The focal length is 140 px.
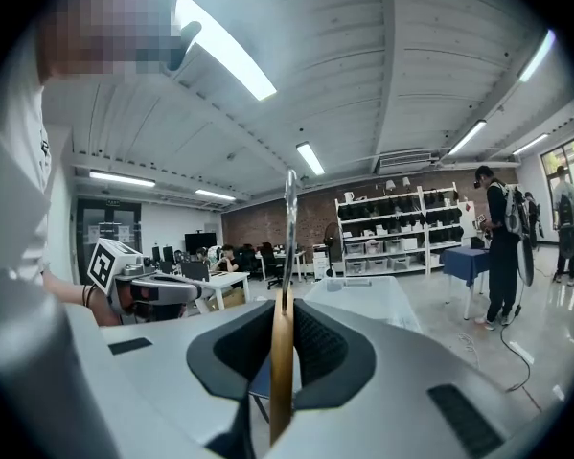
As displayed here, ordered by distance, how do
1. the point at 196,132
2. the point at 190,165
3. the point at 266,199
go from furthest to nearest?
the point at 266,199, the point at 190,165, the point at 196,132

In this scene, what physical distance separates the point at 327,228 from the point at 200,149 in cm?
352.6

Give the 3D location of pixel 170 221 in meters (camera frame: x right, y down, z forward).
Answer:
(-3.772, -0.244, 3.922)

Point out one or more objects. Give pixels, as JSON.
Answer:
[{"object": "hanger", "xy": [282, 371]}]

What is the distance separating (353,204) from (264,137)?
2.488 meters

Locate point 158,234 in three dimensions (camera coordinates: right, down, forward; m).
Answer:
(-3.943, 0.149, 3.584)

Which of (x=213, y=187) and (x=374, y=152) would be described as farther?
(x=213, y=187)

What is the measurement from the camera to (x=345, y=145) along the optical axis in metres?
2.529

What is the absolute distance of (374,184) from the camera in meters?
3.551

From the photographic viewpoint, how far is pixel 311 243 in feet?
14.034

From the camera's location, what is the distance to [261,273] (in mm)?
4838

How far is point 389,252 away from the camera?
285.5 cm

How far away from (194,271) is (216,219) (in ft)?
13.429

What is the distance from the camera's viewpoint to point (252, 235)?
5.177m

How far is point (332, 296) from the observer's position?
0.871 meters

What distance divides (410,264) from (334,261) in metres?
1.989

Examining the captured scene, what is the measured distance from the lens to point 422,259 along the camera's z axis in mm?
2743

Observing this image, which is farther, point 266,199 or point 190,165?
point 266,199
